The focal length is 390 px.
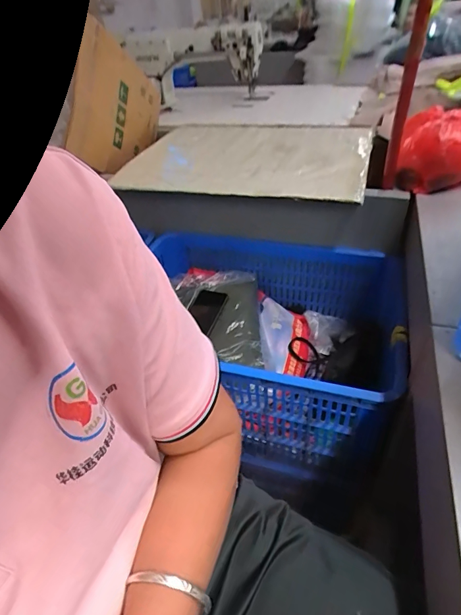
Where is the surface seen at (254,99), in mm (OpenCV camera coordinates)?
(87, -754, 1408)

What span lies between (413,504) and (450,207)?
571 millimetres

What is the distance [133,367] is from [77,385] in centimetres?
4.9

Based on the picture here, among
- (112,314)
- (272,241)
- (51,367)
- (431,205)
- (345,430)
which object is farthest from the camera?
(272,241)

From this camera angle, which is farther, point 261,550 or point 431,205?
point 431,205

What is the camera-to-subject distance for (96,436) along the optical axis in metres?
0.221

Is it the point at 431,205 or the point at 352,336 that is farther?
the point at 352,336

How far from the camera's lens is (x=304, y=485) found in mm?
821

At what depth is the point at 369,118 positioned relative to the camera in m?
1.087

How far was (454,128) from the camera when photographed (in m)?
0.729

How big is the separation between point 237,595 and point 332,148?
0.965 meters

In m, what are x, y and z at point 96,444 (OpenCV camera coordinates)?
(-0.077, 0.078, 0.222)

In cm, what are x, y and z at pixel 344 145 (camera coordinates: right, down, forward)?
(28.4, -40.4, 97.0)

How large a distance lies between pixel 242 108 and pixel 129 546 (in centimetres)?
146.1

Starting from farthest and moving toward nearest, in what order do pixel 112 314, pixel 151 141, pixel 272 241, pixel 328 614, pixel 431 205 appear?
pixel 151 141
pixel 272 241
pixel 431 205
pixel 328 614
pixel 112 314

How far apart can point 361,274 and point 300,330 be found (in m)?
0.201

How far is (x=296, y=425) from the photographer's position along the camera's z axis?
73.0cm

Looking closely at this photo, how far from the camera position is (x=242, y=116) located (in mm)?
1423

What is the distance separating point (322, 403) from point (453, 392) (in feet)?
0.797

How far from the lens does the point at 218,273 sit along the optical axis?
1.006m

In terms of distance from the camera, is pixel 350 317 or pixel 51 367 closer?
pixel 51 367

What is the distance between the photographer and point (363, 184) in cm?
81.0

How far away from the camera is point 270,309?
3.130 feet
